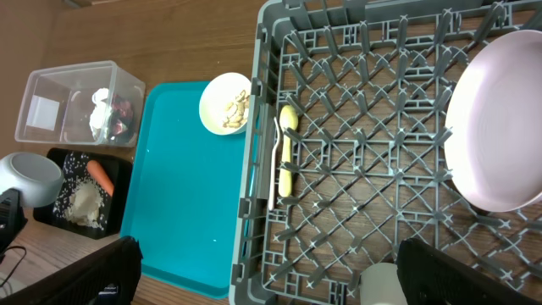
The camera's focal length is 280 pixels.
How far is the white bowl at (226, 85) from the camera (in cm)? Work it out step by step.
Actual span ≈ 12.0 cm
Edges: (220, 135), (227, 72)
Apparent span = √((227 − 220)² + (135 − 72)²) = 63 px
Depth = focal length × actual span / apparent span = 280 × 12.0 / 63 = 53.3 cm
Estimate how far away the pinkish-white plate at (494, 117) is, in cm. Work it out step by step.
Actual span ≈ 18.2 cm
Edges: (493, 41), (493, 210)
Apparent span = 210 − 41 = 169 px
Depth = focal length × actual span / apparent span = 280 × 18.2 / 169 = 30.2 cm
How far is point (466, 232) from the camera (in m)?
0.363
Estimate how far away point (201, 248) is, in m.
0.523
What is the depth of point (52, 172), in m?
0.540
